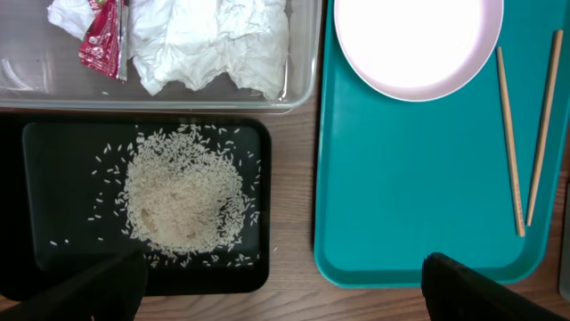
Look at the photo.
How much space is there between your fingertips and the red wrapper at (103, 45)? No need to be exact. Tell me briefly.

Estimated at 26 centimeters.

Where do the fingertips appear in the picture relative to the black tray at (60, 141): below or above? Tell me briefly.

In the picture, the fingertips are below the black tray at (60, 141).

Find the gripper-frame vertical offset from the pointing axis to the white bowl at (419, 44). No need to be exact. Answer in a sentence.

It's 5 centimeters up.

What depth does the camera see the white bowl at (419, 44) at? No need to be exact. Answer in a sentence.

I'd estimate 33 centimeters.

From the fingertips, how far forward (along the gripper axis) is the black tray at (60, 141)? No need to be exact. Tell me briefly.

Around 21 centimeters to go.

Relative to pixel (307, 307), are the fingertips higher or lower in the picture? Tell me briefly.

In the picture, the fingertips appear higher than pixel (307, 307).

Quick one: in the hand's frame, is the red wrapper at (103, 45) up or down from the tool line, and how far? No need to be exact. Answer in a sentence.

The gripper should go 5 centimeters up.

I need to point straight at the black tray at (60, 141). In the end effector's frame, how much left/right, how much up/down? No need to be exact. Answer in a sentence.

The gripper should go 24 centimeters to the left and 4 centimeters down.

